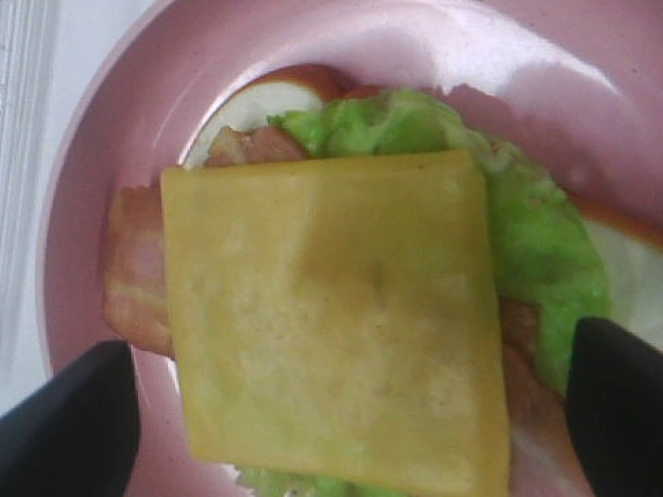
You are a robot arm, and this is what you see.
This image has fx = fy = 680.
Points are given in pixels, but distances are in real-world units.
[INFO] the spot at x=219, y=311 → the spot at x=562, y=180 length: 92 millimeters.
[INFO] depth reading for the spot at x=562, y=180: 167 millimeters.
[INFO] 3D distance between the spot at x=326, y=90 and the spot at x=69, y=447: 104 millimeters.
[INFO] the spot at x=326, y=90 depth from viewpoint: 169 millimeters.
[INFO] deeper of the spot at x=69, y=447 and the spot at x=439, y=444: The spot at x=439, y=444.
